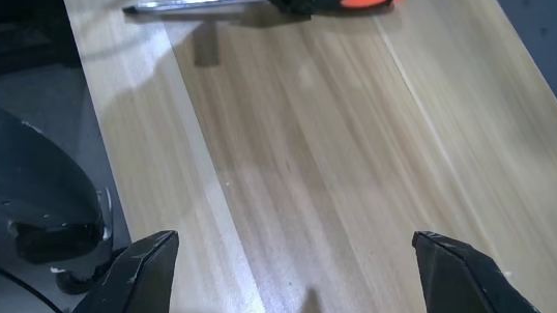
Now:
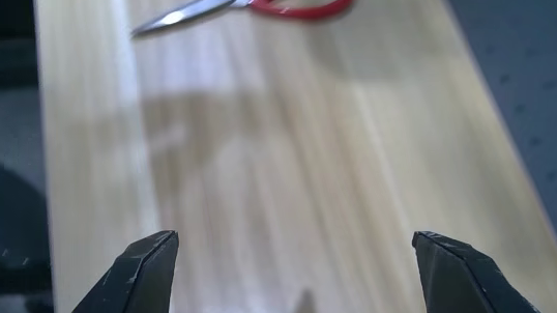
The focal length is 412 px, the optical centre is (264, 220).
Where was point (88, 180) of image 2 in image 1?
[137, 115]
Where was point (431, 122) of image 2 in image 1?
[442, 31]
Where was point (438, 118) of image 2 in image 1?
[448, 26]
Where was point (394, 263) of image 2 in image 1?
[426, 160]
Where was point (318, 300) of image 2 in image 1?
[362, 198]
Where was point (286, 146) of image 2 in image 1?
[311, 66]
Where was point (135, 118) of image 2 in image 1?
[168, 55]
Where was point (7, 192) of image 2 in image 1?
[42, 156]
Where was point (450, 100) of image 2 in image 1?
[458, 8]
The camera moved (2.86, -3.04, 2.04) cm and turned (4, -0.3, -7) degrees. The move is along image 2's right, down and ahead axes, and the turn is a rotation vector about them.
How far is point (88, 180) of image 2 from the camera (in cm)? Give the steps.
In image 1: (137, 115)
Lens distortion: small
Corrected for the turn = (137, 115) rotated by (-4, 0.3, 7) degrees = (153, 131)
Shift in x = 153 - 88 = 65 px
Pixels from centre = 153 - 264 = -111 px
Depth = (focal length * move right - pixels from centre * move ahead) / shift = (412 * 2.86 - (-111) * 2.04) / 65 = (1178.32 - (-226.44)) / 65 = 1404.76 / 65 = 21.6 cm
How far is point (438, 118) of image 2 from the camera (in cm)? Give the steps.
In image 1: (448, 26)
Lens distortion: small
Corrected for the turn = (448, 26) rotated by (-4, 0.3, 7) degrees = (465, 83)
Shift in y = 83 - 118 = -35 px
Pixels from centre = 83 - 220 = -137 px
Depth = (focal length * move down - pixels from centre * move ahead) / shift = (412 * (-3.04) - (-137) * 2.04) / (-35) = (-1252.48 - (-279.48)) / (-35) = -973 / (-35) = 27.8 cm
